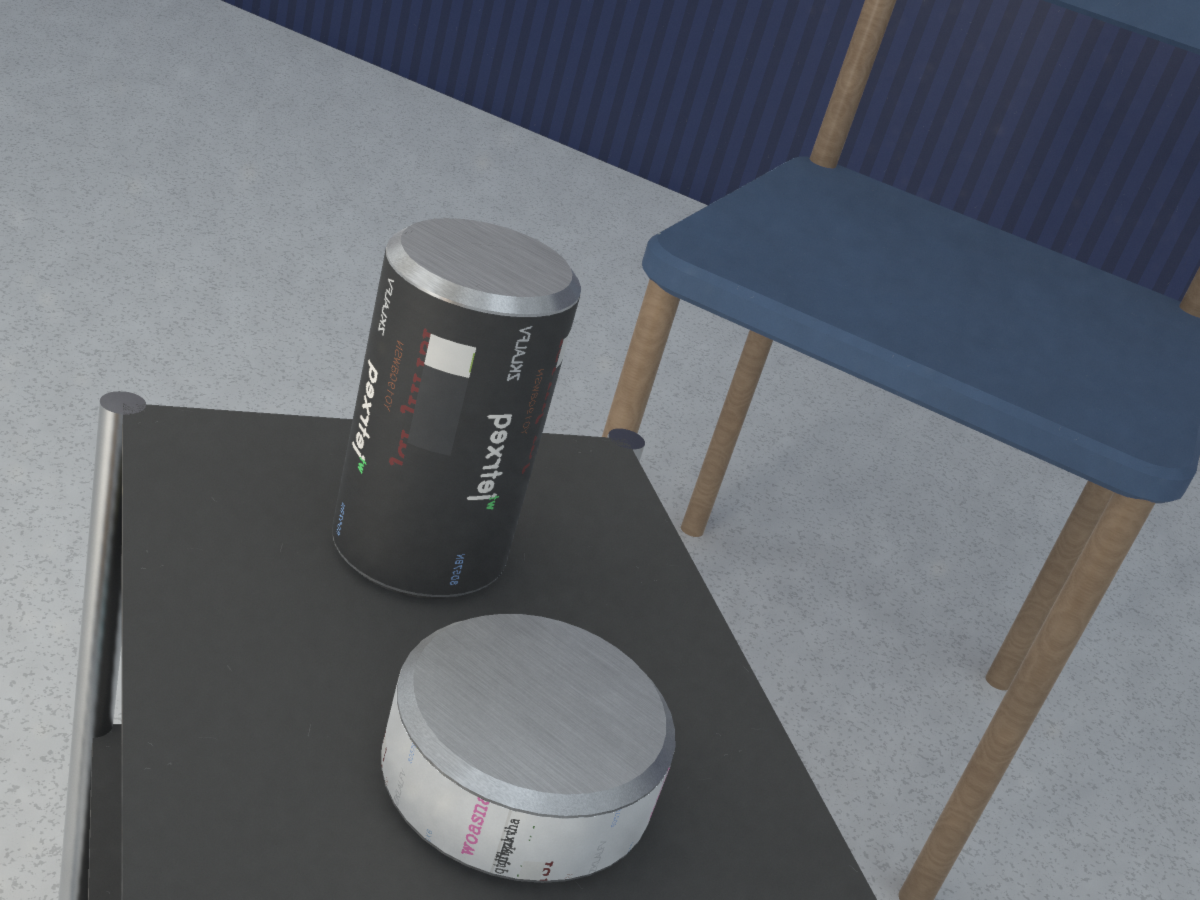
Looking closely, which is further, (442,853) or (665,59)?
(665,59)

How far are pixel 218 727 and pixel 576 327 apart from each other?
1.59 meters

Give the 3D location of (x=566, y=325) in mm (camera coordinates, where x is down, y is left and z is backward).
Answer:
(-41, 11, -445)

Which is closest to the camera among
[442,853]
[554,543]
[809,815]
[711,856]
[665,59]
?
[442,853]

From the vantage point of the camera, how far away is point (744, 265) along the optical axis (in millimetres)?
1055

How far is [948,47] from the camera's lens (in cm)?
230.0

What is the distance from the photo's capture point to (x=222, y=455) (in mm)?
526

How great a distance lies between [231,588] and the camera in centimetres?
46.0

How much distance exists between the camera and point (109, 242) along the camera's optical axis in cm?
182.3

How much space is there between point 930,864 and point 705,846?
788 millimetres

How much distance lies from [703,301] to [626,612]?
554mm

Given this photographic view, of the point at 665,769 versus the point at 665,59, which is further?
the point at 665,59

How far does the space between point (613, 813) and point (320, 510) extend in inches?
7.55

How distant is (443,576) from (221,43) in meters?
2.46

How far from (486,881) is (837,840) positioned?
11.9 centimetres

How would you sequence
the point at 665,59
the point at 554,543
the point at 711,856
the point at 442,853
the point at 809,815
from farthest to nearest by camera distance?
the point at 665,59
the point at 554,543
the point at 809,815
the point at 711,856
the point at 442,853

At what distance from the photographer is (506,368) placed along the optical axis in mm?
434

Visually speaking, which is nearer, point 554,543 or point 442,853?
point 442,853

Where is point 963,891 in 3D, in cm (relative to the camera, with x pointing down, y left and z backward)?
(39.0, -32.1, -119.1)

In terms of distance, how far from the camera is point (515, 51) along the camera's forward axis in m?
2.66

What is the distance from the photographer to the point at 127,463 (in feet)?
1.66

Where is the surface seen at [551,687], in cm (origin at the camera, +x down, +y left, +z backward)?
(7.1, 1.5, -40.5)

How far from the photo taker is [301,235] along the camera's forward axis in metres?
2.00
